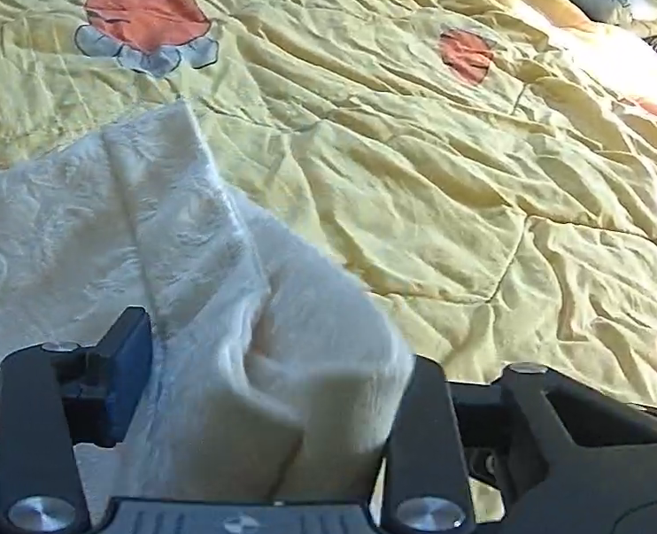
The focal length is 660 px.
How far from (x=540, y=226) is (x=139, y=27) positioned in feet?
0.940

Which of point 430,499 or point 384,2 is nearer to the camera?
point 430,499

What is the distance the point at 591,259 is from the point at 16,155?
0.301 m

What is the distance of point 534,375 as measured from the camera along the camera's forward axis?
0.325ft

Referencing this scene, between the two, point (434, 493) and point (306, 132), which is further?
point (306, 132)

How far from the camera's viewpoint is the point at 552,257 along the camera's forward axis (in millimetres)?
335

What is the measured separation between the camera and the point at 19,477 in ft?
0.217

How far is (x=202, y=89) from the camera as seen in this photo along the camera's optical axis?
0.374 metres

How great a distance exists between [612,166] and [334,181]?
21.5 cm

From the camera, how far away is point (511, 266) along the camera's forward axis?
322 millimetres

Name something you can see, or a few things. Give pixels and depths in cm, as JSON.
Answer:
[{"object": "wrinkled yellow quilt", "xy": [335, 124], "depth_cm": 37.2}]

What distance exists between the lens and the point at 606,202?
1.241ft

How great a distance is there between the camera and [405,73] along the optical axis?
0.461 metres

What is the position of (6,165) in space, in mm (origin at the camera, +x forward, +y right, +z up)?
(276, -147, 44)

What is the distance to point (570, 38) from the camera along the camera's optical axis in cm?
63.4

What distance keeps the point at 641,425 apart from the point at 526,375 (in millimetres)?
21

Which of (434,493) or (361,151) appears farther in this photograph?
(361,151)

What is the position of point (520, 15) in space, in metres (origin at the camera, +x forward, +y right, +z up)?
(0.637, 0.208, 0.254)
